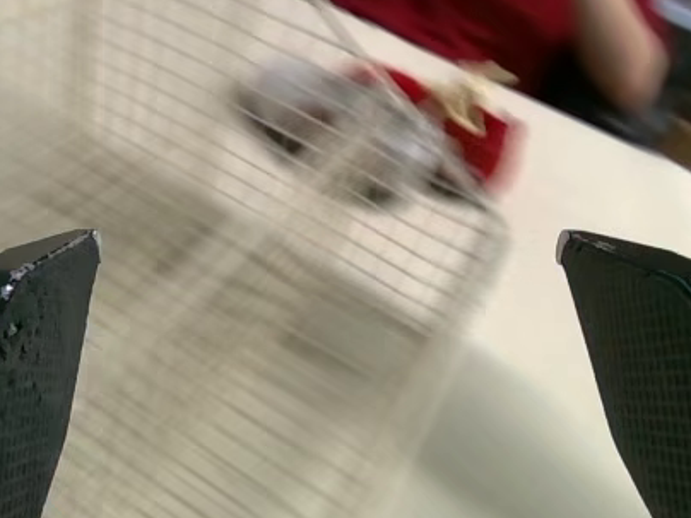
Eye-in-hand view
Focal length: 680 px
The spot at x=599, y=4 closer than the spot at x=611, y=339? (yes/no)
no
Where along the depth axis is the spot at x=399, y=11, counting from the camera? Round it.
0.89 m
Find the distance between the spot at x=175, y=491 and the camera. Round it.
0.27 m
Which would the camera see as farther away: the spot at x=33, y=211 or the spot at x=460, y=5?
the spot at x=460, y=5
